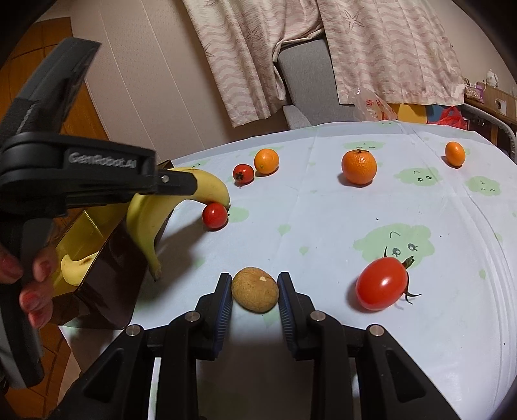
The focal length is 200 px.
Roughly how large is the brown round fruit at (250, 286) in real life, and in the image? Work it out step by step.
True span ≈ 3.0 cm
Opposite edges: (234, 276), (275, 303)
Apparent span = √((275 − 234)² + (303 − 276)²) = 49 px
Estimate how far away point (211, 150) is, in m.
0.509
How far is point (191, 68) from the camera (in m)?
0.940
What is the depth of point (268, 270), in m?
0.141
